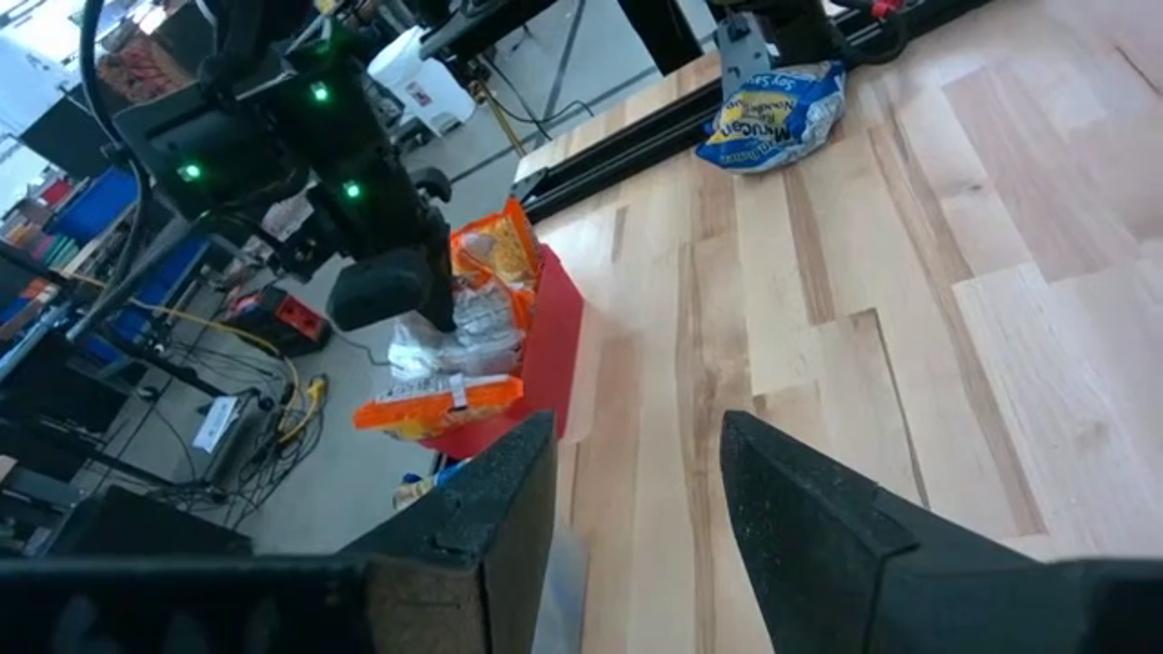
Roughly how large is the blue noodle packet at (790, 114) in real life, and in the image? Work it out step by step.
True span ≈ 11.6 cm
Edges: (709, 136), (844, 100)
Span in pixels = √((844 − 709)² + (136 − 100)²) = 140 px
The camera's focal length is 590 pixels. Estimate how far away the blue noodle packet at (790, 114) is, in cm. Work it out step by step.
Depth = focal length × true span / span in pixels = 590 × 11.6 / 140 = 48.9 cm
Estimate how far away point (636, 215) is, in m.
0.61
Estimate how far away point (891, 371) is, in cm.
35.3
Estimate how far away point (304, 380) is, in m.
3.22
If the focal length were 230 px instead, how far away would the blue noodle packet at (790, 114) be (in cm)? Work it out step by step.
Depth = focal length × true span / span in pixels = 230 × 11.6 / 140 = 19.1 cm
